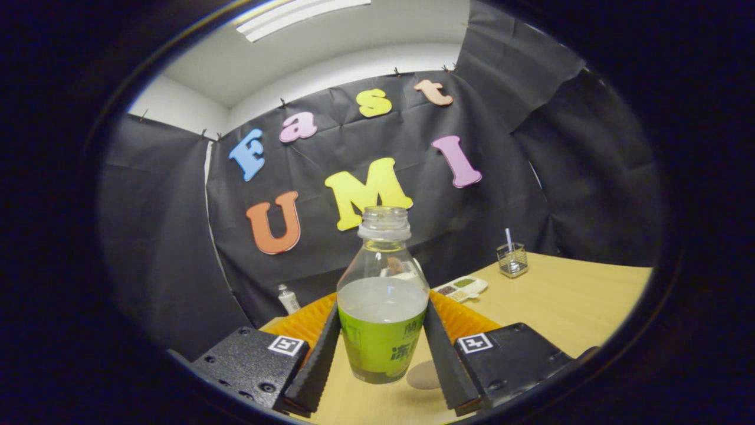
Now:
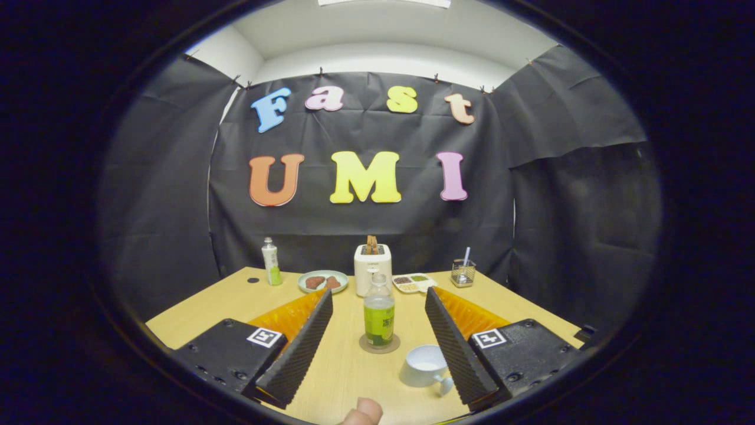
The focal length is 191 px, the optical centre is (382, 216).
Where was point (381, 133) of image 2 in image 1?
[366, 143]
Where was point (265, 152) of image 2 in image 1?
[258, 199]
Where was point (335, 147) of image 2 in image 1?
[325, 172]
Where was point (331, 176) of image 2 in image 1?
[331, 203]
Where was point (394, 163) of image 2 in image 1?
[391, 168]
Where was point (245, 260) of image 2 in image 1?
[276, 312]
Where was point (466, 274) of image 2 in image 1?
[517, 259]
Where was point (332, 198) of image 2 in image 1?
[340, 226]
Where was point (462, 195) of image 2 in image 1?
[476, 176]
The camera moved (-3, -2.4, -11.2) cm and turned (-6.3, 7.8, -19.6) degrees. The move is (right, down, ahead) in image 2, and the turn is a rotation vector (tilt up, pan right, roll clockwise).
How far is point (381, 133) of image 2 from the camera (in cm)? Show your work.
In image 1: (366, 143)
Lens distortion: too large to triangulate
Depth ≈ 88.0 cm
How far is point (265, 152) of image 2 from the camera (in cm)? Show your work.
In image 1: (258, 199)
Lens distortion: too large to triangulate
Depth ≈ 79.1 cm
